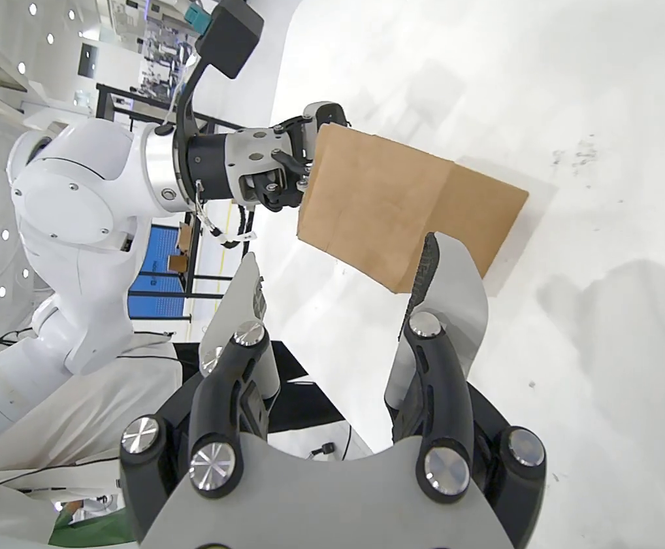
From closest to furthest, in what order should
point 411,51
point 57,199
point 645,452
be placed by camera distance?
1. point 645,452
2. point 57,199
3. point 411,51

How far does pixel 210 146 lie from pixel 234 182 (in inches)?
1.44

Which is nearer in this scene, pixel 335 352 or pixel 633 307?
pixel 633 307

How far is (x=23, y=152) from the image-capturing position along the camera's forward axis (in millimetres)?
244

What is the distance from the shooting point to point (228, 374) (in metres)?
0.08

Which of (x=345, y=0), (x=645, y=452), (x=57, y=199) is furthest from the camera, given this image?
(x=345, y=0)

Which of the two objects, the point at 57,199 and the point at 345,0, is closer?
the point at 57,199

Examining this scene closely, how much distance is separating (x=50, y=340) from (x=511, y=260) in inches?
20.40

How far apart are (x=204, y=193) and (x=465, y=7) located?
0.904ft

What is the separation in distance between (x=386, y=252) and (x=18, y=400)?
0.50 metres

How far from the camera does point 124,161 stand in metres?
0.25

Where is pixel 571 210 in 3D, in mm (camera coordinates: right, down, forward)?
(139, -37, 172)

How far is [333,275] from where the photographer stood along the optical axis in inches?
15.51

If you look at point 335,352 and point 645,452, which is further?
point 335,352

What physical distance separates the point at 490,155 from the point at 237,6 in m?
0.20

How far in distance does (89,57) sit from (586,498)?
598.4 cm

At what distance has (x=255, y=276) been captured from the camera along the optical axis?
0.12 m

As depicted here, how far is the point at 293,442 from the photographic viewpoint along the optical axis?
170.7 centimetres

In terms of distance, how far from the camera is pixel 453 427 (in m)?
0.06

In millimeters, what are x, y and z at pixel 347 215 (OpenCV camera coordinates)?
(7, -37, 197)

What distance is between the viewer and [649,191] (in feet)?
0.46

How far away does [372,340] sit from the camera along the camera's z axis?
32.4cm

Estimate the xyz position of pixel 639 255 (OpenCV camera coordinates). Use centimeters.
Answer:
(15.5, -0.9, 14.5)
